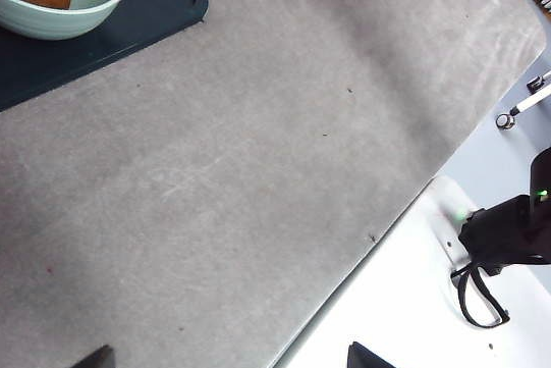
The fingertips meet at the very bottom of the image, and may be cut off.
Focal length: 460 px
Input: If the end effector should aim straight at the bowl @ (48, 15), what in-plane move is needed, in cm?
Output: Left: 11.2 centimeters; up: 10.2 centimeters
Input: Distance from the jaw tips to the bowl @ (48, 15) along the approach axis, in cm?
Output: 20.5 centimeters
